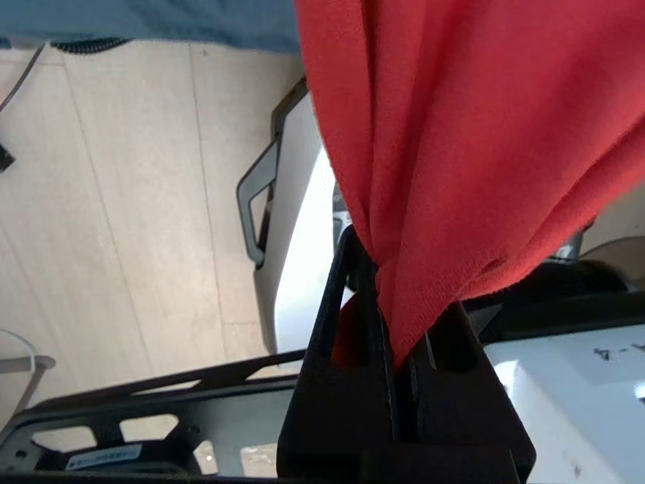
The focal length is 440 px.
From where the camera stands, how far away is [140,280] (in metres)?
1.016

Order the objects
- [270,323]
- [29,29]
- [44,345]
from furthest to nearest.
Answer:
1. [44,345]
2. [270,323]
3. [29,29]

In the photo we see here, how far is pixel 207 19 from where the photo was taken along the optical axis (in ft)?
0.799

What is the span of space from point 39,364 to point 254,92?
0.871 meters

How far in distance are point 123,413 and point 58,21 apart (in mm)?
222

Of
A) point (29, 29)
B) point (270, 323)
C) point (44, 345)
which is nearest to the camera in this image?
point (29, 29)

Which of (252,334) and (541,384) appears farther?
(252,334)

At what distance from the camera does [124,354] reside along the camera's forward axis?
1.129m

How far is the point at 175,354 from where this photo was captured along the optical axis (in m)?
1.143

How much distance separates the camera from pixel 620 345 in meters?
0.277

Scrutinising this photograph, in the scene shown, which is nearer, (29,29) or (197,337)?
(29,29)

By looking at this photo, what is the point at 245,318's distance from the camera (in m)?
1.100

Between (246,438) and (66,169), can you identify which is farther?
(66,169)

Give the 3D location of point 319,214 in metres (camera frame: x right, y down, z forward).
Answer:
(-0.003, -0.040, 0.653)

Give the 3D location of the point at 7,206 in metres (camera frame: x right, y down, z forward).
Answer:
(-0.622, -0.071, 0.900)

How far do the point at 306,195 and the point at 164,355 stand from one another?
731mm

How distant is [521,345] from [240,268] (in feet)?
2.621

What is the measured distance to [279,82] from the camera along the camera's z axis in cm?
81.9

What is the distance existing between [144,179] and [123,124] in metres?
0.111

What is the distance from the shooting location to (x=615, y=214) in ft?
3.117

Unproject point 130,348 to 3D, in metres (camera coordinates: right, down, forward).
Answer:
(-0.479, 0.267, 1.120)

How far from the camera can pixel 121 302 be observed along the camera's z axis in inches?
41.10

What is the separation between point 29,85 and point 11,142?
4.63 inches
